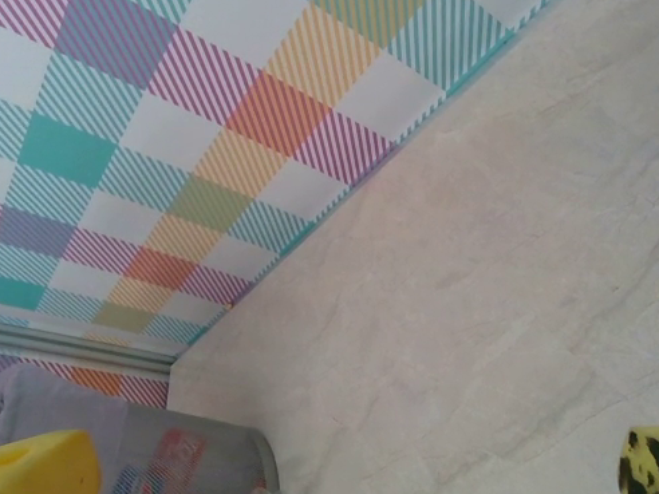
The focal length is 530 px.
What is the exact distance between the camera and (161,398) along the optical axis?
102.3 centimetres

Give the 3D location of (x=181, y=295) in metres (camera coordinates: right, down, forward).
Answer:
(-0.242, 0.080, 0.871)

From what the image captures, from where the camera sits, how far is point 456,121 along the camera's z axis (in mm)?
519

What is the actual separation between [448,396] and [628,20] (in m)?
0.319

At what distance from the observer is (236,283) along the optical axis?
84.9 centimetres

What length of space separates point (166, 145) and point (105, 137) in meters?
0.066

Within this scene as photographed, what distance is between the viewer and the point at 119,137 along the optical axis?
23.47 inches

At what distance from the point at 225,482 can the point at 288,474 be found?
0.222 ft

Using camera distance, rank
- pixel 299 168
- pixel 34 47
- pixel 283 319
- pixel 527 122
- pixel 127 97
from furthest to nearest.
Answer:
pixel 283 319, pixel 299 168, pixel 127 97, pixel 34 47, pixel 527 122

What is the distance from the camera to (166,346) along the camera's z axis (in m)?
1.012

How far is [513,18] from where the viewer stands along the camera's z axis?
19.55 inches

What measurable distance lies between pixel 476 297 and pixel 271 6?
318 mm

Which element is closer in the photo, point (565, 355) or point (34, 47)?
point (565, 355)

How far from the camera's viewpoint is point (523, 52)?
0.469 meters

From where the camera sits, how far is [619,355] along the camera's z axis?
1.036 ft

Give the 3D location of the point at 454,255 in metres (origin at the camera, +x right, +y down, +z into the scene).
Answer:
(0.111, 0.007, 0.463)

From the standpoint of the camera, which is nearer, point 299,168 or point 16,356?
point 299,168

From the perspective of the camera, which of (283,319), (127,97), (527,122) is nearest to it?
(527,122)

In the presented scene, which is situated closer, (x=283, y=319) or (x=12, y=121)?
(x=12, y=121)

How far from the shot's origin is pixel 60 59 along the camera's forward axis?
516 mm

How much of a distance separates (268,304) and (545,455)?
473 mm

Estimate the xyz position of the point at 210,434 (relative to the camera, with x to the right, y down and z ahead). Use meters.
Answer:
(-0.132, 0.210, 0.589)

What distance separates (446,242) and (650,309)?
0.194 meters
